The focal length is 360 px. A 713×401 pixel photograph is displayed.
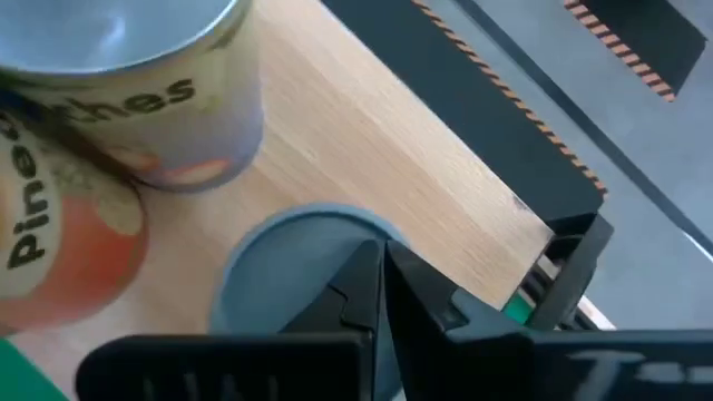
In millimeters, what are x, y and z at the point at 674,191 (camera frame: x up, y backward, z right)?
(32, -1470, 1308)

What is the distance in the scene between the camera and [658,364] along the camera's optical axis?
0.035 meters

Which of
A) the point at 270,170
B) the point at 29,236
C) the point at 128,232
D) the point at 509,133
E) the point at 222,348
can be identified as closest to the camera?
the point at 222,348

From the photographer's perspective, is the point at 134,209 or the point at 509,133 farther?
the point at 509,133

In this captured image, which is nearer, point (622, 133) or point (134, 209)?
point (134, 209)

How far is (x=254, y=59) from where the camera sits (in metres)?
0.117

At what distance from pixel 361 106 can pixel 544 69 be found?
1555 mm

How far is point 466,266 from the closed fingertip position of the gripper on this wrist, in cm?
8.8

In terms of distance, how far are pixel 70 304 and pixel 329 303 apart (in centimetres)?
9.7

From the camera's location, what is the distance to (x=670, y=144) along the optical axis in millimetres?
1513

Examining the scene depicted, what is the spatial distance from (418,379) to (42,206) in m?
0.093

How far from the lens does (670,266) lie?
1393mm

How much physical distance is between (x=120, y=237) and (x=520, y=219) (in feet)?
0.600

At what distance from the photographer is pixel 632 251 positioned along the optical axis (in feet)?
4.502

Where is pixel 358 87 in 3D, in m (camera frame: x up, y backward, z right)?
(0.059, -0.191, 0.002)

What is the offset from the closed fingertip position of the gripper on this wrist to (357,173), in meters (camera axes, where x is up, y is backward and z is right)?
(0.031, -0.072, -0.009)

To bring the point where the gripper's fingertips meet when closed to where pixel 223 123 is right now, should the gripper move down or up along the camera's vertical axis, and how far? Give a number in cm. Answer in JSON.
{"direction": "up", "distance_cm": 4.3}

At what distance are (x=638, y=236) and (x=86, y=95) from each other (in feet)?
5.778

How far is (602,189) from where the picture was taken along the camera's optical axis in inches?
54.04

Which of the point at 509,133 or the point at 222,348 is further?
the point at 509,133

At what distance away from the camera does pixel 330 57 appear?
0.192m

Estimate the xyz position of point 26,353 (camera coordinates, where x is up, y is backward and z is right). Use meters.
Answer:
(-0.059, -0.138, -0.125)

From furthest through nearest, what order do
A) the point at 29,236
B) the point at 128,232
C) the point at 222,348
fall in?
the point at 128,232, the point at 29,236, the point at 222,348

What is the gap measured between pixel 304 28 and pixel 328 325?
0.575ft

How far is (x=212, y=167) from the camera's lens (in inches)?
5.52

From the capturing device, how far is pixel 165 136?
10.3 centimetres

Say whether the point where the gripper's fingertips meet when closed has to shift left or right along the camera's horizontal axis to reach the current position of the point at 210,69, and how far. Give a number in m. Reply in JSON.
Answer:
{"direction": "left", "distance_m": 0.045}
